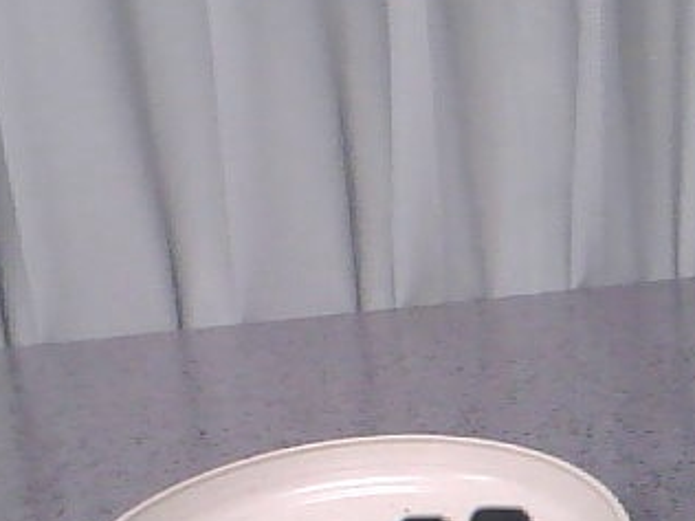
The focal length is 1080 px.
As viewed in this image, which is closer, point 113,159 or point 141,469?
point 141,469

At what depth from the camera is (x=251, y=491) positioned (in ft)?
1.510

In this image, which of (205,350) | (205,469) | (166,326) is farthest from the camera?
(166,326)

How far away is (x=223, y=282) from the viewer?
80.1cm

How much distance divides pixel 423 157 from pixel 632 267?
0.179m

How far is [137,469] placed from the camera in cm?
55.2

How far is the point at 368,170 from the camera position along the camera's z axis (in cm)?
79.3

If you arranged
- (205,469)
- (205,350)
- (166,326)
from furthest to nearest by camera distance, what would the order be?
(166,326) → (205,350) → (205,469)

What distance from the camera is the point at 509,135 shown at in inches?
30.97

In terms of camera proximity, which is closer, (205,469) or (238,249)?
(205,469)

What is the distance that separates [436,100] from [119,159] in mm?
221

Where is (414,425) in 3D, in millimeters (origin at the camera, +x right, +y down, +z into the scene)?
(34, 86, 564)

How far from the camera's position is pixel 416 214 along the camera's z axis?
78.3 cm

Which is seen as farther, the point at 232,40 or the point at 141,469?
the point at 232,40

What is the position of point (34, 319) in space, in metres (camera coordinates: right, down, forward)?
(-0.220, 0.043, 0.802)

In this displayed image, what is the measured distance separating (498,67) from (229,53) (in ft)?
0.608

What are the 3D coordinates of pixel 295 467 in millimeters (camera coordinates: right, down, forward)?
(-22, 89, 471)

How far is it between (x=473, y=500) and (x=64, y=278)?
43.7 centimetres

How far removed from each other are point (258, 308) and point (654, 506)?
41.1 centimetres

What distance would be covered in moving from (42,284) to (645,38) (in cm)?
45.8

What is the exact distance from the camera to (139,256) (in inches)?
31.17

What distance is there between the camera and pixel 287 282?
798 mm

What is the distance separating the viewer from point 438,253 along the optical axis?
2.595ft
